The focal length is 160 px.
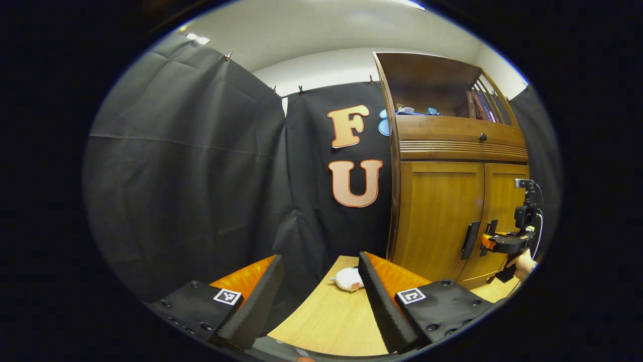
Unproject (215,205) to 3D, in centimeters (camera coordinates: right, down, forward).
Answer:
(-41.9, 10.4, 52.2)

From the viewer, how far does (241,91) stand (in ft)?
2.14

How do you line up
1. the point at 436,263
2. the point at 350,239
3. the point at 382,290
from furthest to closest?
1. the point at 350,239
2. the point at 436,263
3. the point at 382,290

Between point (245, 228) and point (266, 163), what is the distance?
1.415ft

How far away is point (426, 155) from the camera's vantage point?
1.263 feet

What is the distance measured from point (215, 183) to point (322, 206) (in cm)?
71.2

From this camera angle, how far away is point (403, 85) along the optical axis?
2.218 feet

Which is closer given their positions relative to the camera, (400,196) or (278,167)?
(400,196)

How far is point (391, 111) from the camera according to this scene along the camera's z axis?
17.32 inches

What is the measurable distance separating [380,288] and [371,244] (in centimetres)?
98.5

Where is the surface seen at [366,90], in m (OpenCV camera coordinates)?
(0.329, -0.760, 0.946)

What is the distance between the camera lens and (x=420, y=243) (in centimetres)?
39.0

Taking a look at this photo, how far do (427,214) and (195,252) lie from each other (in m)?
0.78

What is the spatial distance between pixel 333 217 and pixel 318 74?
1361mm

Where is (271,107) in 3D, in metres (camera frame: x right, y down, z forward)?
(-0.347, -0.588, 0.959)

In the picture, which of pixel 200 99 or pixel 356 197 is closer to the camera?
pixel 200 99

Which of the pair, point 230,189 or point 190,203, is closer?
point 190,203

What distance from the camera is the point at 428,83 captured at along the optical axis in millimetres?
583

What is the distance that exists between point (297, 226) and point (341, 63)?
5.137 ft

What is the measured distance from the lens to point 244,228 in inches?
26.14

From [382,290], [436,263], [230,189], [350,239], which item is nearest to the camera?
[382,290]

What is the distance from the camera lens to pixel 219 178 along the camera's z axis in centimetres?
55.7

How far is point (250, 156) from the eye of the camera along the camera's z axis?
2.473 feet
